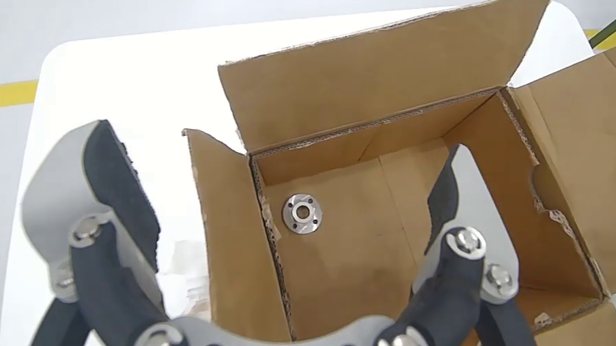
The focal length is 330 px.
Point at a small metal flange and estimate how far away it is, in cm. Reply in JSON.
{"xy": [300, 213], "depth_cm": 47.4}
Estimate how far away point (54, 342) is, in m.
0.076
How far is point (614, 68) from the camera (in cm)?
31.9
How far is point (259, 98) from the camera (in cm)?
28.4
